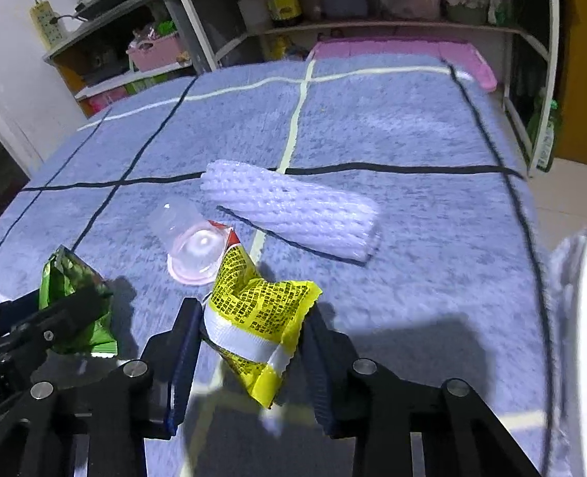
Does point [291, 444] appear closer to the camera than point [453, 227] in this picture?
Yes

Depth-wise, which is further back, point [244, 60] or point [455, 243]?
Point [244, 60]

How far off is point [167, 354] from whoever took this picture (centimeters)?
8.1 cm

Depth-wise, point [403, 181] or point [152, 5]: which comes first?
Point [403, 181]

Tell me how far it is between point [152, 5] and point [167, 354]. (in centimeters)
109.0 cm

